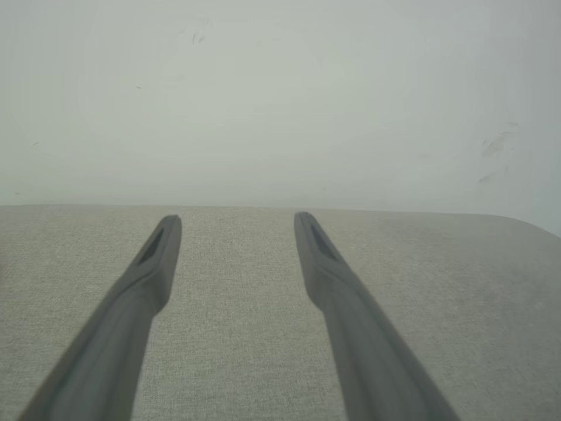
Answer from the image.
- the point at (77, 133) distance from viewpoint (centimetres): 50.7
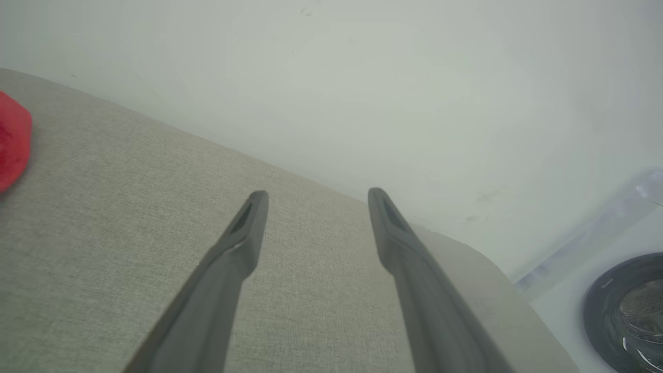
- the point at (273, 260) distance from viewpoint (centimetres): 27.3
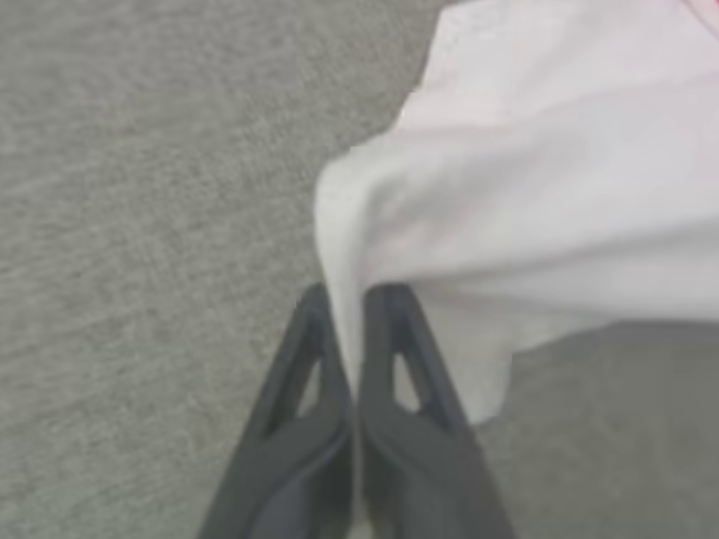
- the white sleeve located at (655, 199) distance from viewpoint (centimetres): 12.9
